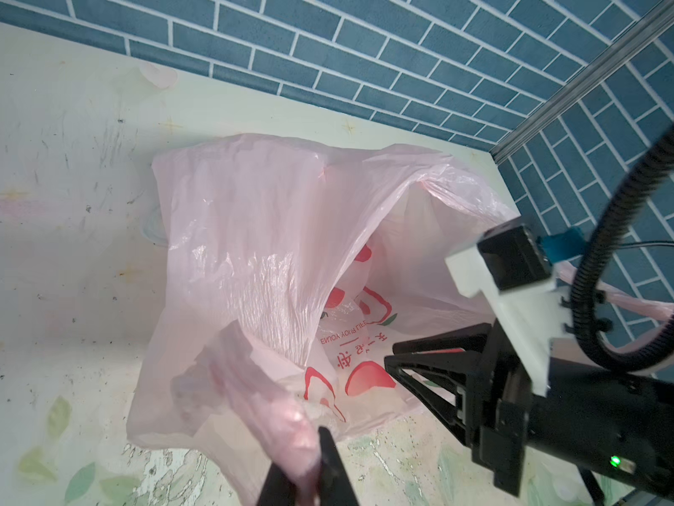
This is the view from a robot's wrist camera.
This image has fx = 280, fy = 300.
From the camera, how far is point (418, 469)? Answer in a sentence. It's roughly 0.346 m from the lens.
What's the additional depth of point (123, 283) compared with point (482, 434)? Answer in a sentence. It's 0.096 m deeper.
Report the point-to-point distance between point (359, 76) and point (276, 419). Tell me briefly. Roughly 0.630 m.
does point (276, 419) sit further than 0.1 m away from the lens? No
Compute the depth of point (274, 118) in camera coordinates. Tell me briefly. 0.506 m, roughly.
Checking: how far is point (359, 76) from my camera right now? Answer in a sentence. I'd say 0.589 m.
